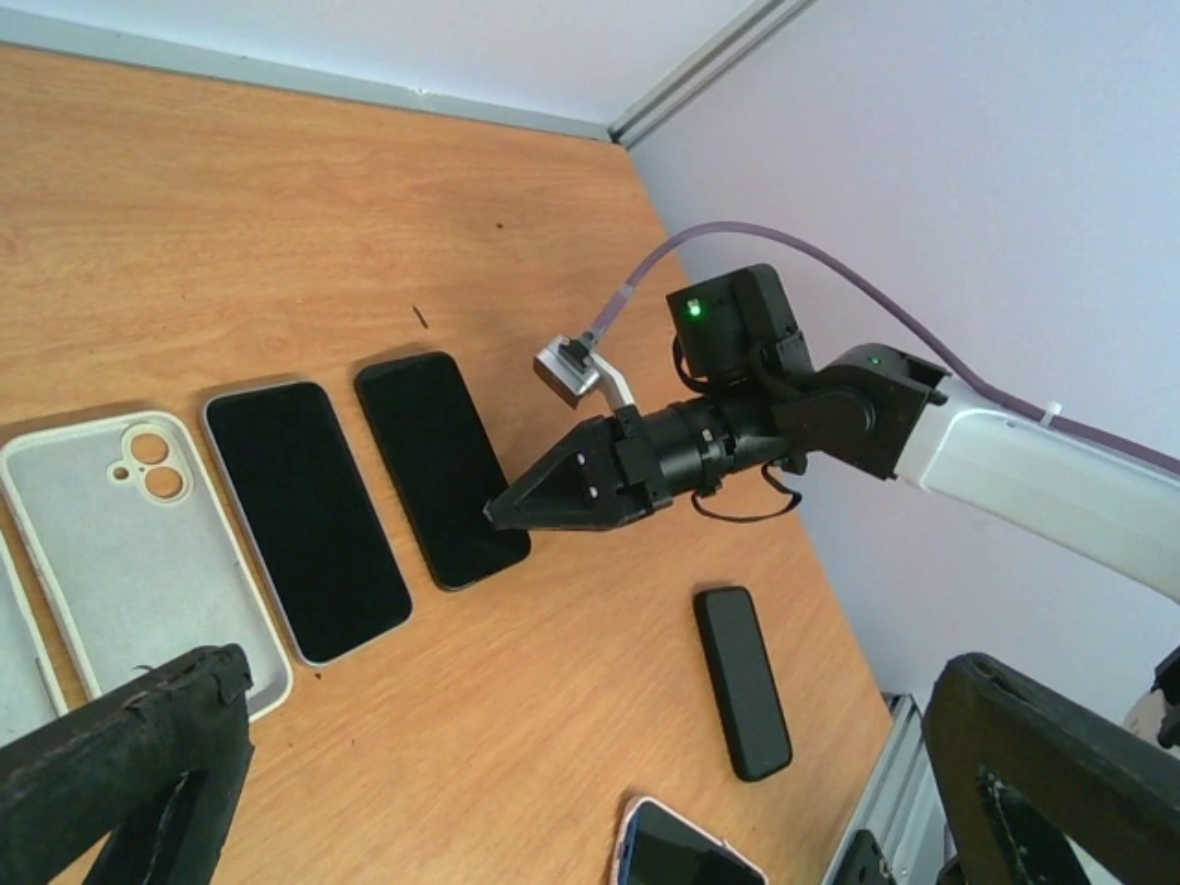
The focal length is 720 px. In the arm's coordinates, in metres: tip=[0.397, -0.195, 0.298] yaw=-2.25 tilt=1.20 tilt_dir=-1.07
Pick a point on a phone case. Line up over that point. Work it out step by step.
Phone case: at (137, 557)
Where the gripper would land: (59, 824)
Error right in the image ≈ -0.010 m, ignoring height (the point only appears right of the landing spot because of the viewpoint)
Error up in the image ≈ 0.103 m
Image right, in the arm's axes = (cos(yaw), sin(yaw)) = (cos(-2.25), sin(-2.25)) = (-0.628, -0.778)
Image up, in the arm's axes = (-sin(yaw), cos(yaw)) = (0.778, -0.628)
Move = error right · image right + error up · image up = -0.010 · (-0.628, -0.778) + 0.103 · (0.778, -0.628) = (0.086, -0.057) m
Target = tip + move = (0.397, -0.195) + (0.086, -0.057) = (0.483, -0.252) m
Length of the move = √(0.086² + (-0.057)²) = 0.103 m
Lined up before the move (within 0.02 m)? 0.103 ≥ 0.02, so no
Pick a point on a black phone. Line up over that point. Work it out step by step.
Black phone: at (415, 401)
Where the gripper would land: (59, 824)
Error right in the image ≈ 0.106 m
Error up in the image ≈ 0.243 m
Image right, in the arm's axes = (cos(yaw), sin(yaw)) = (cos(-2.25), sin(-2.25)) = (-0.628, -0.778)
Image up, in the arm's axes = (-sin(yaw), cos(yaw)) = (0.778, -0.628)
Move = error right · image right + error up · image up = 0.106 · (-0.628, -0.778) + 0.243 · (0.778, -0.628) = (0.122, -0.235) m
Target = tip + move = (0.397, -0.195) + (0.122, -0.235) = (0.519, -0.430) m
Length of the move = √(0.122² + (-0.235)²) = 0.265 m
Lined up before the move (within 0.02 m)? 0.265 ≥ 0.02, so no
